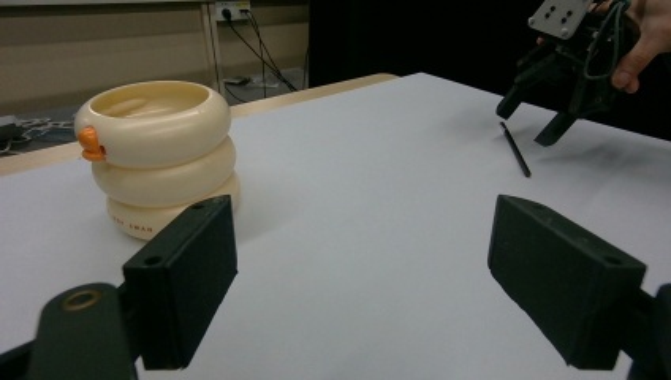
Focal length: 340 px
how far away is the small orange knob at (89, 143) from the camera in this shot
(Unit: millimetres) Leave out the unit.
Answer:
221
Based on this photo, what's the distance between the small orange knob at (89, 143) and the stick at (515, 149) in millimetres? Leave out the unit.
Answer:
391
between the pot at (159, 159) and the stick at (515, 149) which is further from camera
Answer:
stick
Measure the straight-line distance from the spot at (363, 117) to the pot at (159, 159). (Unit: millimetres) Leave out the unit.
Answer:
345
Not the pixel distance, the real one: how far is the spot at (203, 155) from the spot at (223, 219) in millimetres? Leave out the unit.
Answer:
185
